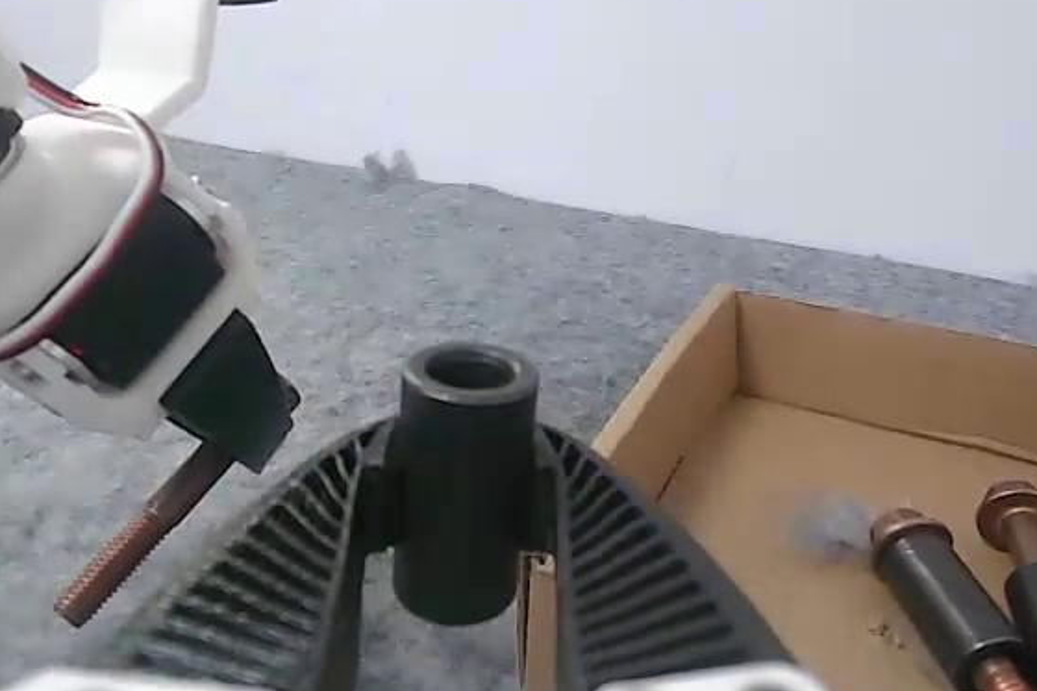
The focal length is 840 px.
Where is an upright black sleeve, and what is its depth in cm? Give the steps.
Pixel: (462, 502)
Edges: (461, 341), (461, 625)
Span in the image = 625 - 341 = 284 px
True span ≈ 3.8 cm
Depth = focal length × true span / span in the image = 840 × 3.8 / 284 = 11.2 cm
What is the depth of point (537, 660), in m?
0.177
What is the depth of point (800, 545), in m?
0.220
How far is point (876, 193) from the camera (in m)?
0.395
